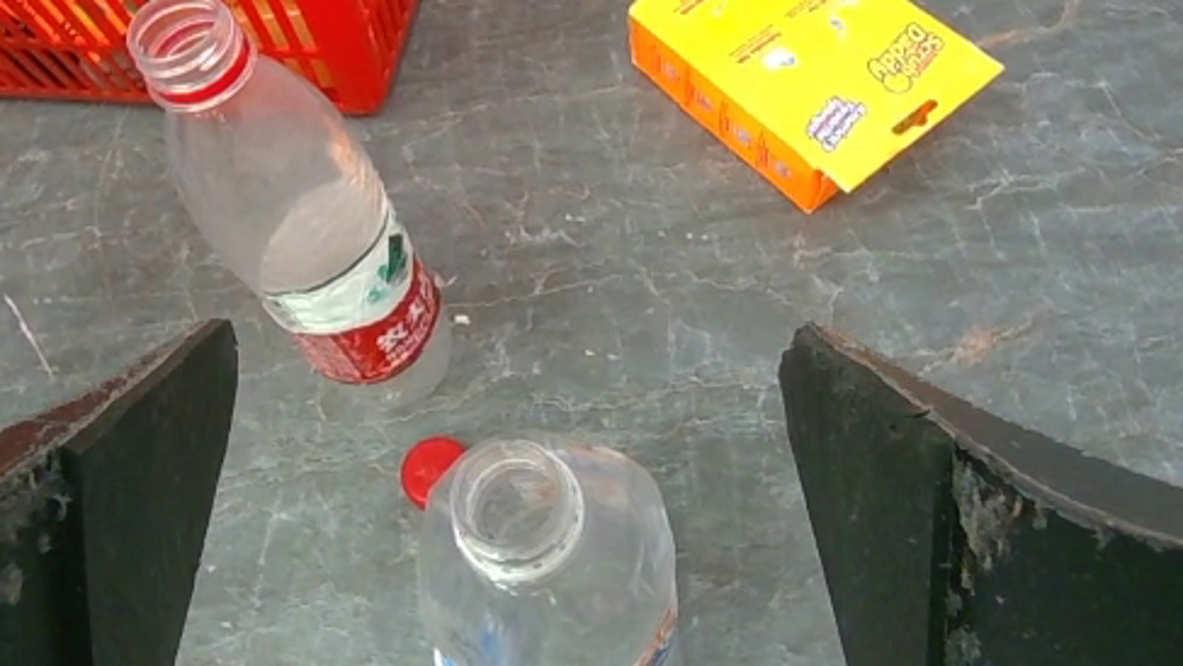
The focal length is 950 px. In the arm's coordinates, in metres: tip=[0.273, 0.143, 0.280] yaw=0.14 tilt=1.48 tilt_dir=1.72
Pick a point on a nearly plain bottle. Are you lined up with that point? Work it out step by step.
Nearly plain bottle: at (552, 582)
Going straight down, the gripper lands at: (577, 511)
Error right in the picture ~ -0.008 m
Error up in the picture ~ -0.012 m
Picture right, in the arm's axes = (cos(yaw), sin(yaw)) = (cos(0.14), sin(0.14)) = (0.990, 0.140)
Picture up, in the arm's axes = (-sin(yaw), cos(yaw)) = (-0.140, 0.990)
Move = error right * picture right + error up * picture up = -0.008 * (0.990, 0.140) + (-0.012) * (-0.140, 0.990) = (-0.006, -0.013) m
Target = tip + move = (0.273, 0.143) + (-0.006, -0.013) = (0.267, 0.130) m
Distance to move = sqrt((-0.006)**2 + (-0.013)**2) = 0.014 m
Lined up (within 0.02 m)? 0.014 < 0.02, so yes
